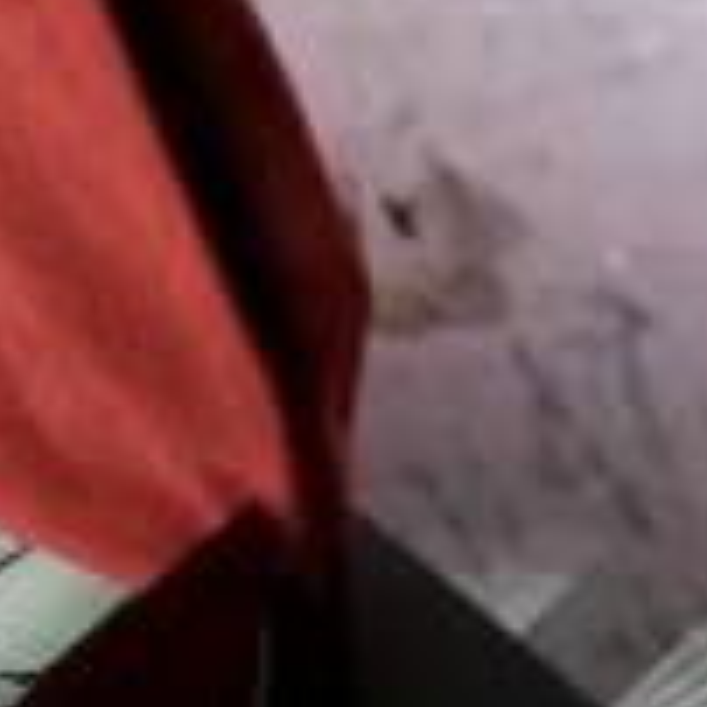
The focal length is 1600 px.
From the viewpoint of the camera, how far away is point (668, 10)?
0.364 feet

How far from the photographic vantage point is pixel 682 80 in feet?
0.373

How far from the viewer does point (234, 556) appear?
5.68 inches

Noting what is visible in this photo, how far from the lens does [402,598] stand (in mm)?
135

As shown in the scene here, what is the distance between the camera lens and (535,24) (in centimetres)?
12.0

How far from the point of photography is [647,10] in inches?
4.42

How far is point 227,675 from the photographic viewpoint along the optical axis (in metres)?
0.120
